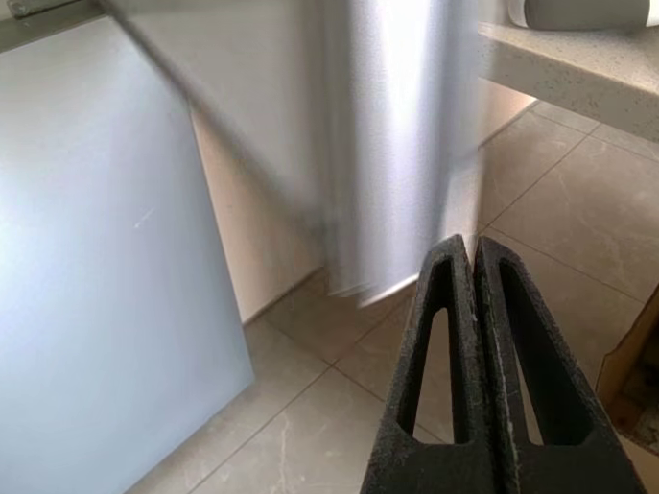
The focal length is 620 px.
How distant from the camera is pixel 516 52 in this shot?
518 mm

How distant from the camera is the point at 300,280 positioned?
1.365m

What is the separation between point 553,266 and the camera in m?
1.471

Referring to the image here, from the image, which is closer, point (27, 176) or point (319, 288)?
point (27, 176)

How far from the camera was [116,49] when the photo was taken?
30.09 inches

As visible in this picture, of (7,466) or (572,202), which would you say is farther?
(572,202)

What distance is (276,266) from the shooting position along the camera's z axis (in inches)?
51.01

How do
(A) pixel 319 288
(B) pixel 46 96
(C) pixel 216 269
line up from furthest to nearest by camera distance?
1. (A) pixel 319 288
2. (C) pixel 216 269
3. (B) pixel 46 96

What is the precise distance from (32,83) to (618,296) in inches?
48.31

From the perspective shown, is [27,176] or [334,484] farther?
[334,484]

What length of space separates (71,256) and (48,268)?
0.030 meters

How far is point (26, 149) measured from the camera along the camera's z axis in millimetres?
742

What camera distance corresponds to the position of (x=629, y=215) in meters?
1.585

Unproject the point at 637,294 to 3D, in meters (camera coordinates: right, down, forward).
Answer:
(0.731, 0.111, 1.384)

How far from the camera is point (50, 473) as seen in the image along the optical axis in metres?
0.966

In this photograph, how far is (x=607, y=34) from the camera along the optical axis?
0.524m

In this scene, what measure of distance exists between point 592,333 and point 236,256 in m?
0.783

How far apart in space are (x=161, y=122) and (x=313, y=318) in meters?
0.650

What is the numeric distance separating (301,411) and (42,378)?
1.622 ft

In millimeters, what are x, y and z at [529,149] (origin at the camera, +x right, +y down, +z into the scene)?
(601, -295, 1815)

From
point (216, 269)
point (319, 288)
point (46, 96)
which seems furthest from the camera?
point (319, 288)

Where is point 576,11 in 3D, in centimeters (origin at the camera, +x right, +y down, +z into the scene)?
(20.9, -20.0, 50.8)

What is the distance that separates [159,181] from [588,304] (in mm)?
986
